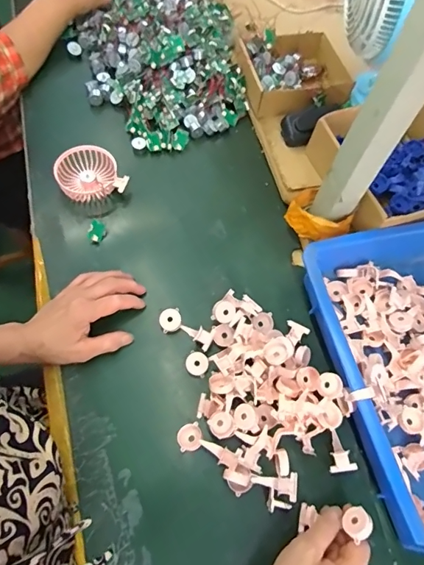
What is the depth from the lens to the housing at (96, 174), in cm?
64.1
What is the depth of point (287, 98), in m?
0.69
